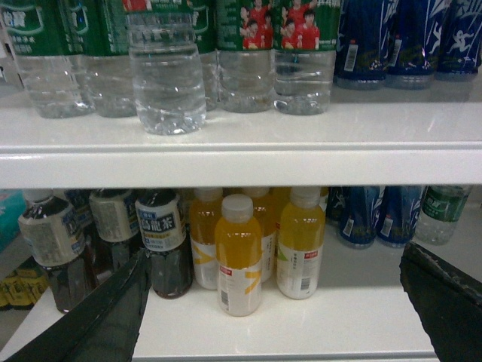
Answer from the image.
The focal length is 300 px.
Operator: Estimate the bottle at x=238, y=234's real width, not how big it looks in the image.
Robot: 60 millimeters
Operator: Looking at this photo, what's the depth of the bottle at x=238, y=234?
Robot: 379 millimeters
